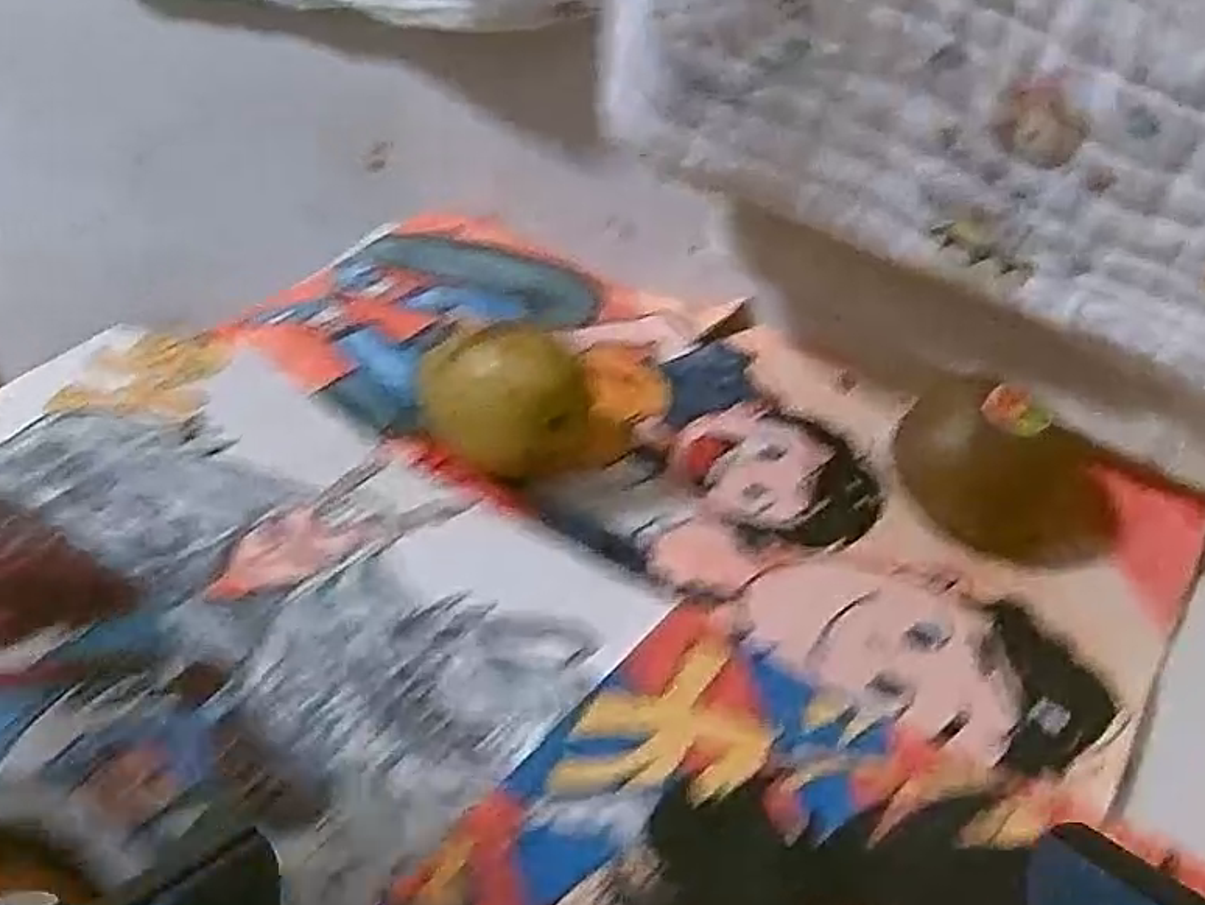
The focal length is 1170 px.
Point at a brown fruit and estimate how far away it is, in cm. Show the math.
Location: (989, 460)
Edge pixels: (957, 545), (1052, 424)
Apparent size = sqrt((1052 - 957)^2 + (545 - 424)^2) = 154 px
Physical size ≈ 5.2 cm
Distance from the camera = focal length * physical size / apparent size = 1170 * 5.2 / 154 = 39.5 cm
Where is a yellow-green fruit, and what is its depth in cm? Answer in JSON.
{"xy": [509, 401], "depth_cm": 36.1}
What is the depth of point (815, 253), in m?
0.407
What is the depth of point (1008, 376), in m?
0.397
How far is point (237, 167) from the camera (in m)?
0.606
